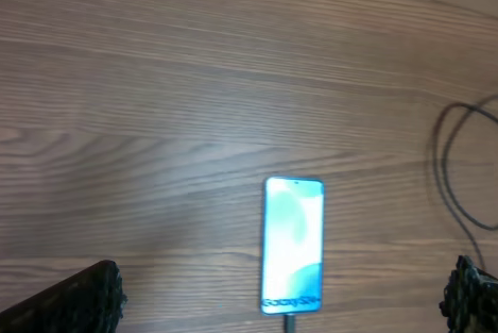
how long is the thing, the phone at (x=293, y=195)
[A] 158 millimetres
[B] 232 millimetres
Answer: [A]
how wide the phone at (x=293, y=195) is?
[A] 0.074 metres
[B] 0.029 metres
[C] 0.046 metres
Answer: [A]
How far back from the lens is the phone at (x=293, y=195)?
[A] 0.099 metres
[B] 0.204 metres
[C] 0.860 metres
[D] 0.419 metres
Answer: [D]
